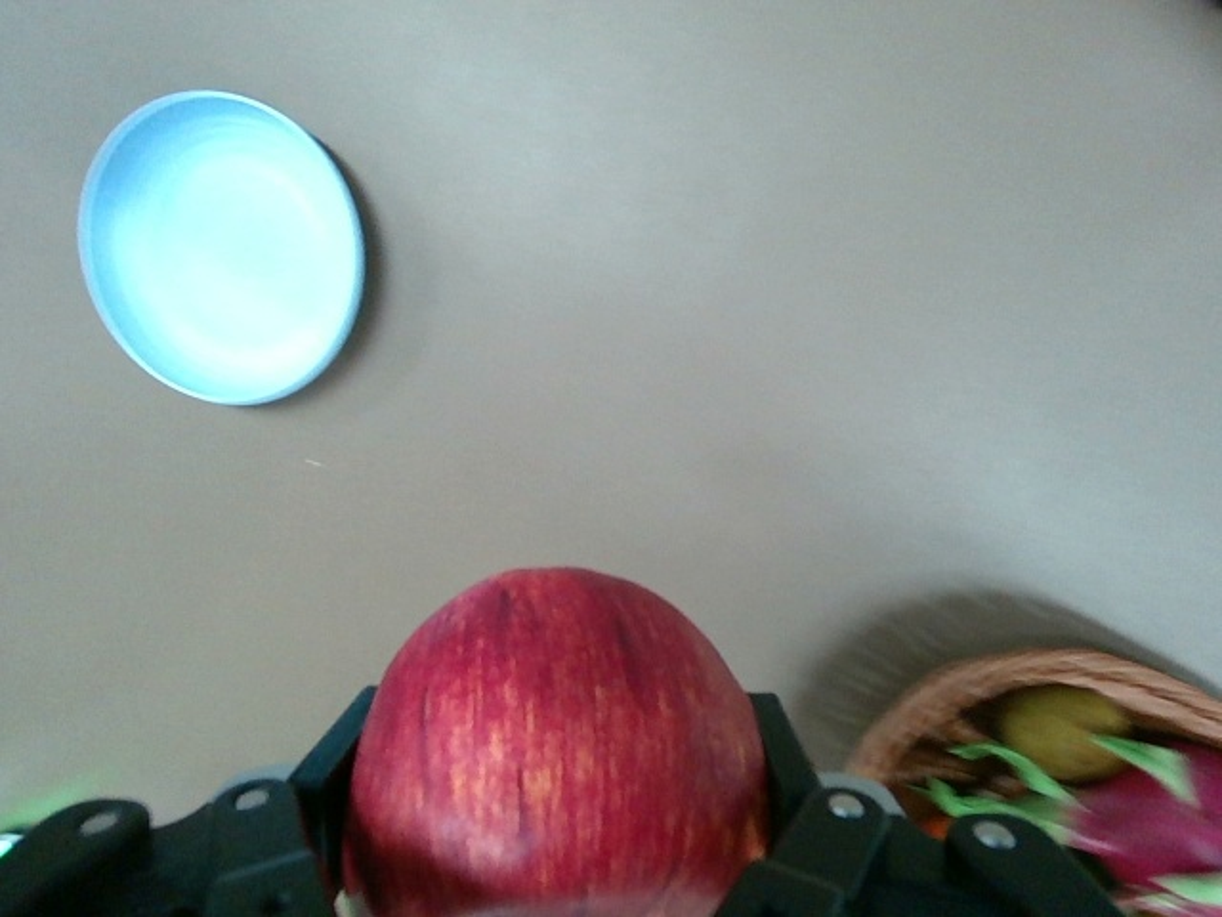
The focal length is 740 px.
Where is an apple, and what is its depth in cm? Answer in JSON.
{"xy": [554, 736], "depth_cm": 10.3}
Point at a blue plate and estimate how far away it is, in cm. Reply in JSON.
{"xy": [220, 245], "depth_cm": 50.3}
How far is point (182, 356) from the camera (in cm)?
51.5
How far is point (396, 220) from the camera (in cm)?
48.9
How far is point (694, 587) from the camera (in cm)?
51.2
